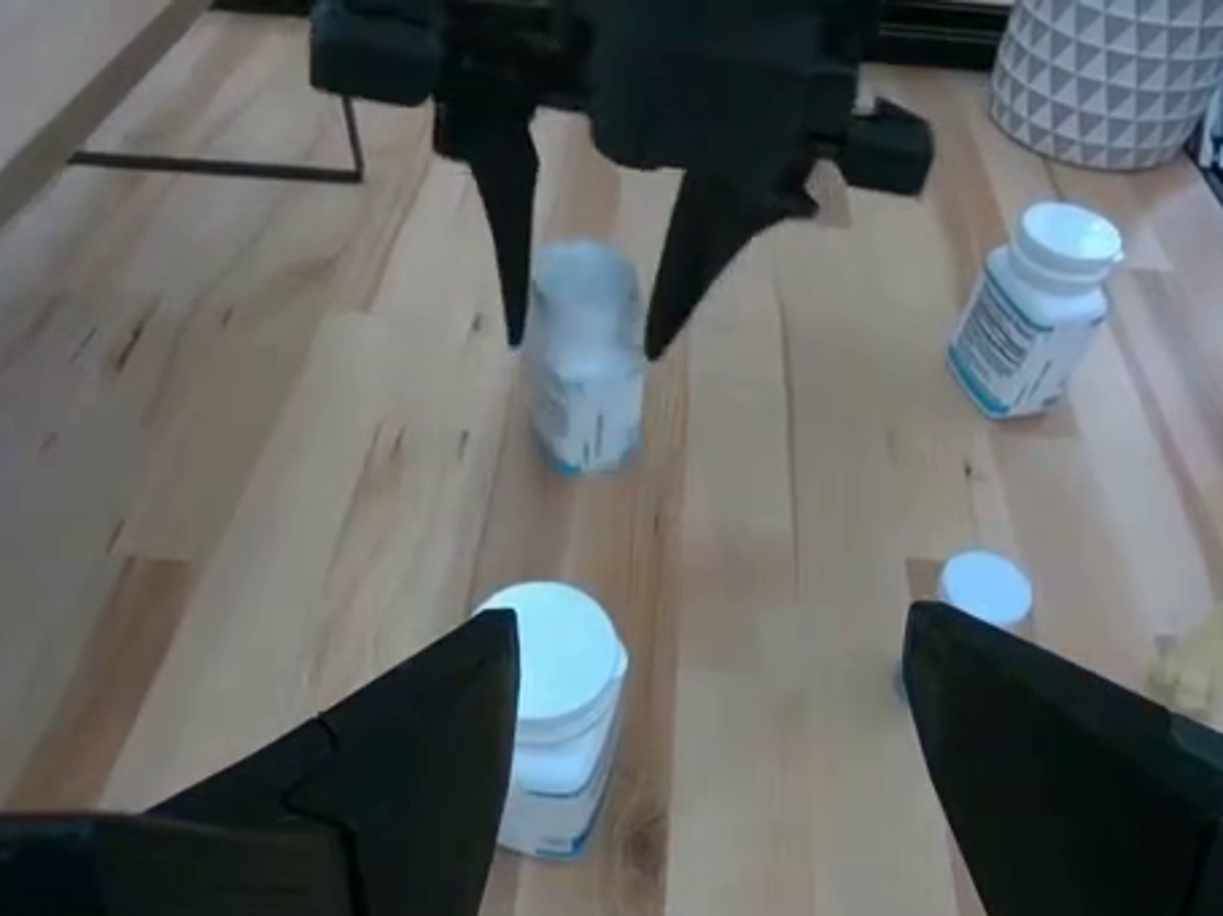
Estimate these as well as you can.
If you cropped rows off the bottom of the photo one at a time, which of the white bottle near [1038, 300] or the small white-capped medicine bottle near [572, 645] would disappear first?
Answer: The small white-capped medicine bottle.
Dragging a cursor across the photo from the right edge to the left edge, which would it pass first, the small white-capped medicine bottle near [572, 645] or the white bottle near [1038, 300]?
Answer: The white bottle.
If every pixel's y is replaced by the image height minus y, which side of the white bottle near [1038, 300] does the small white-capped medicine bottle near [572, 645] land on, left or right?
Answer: Left.
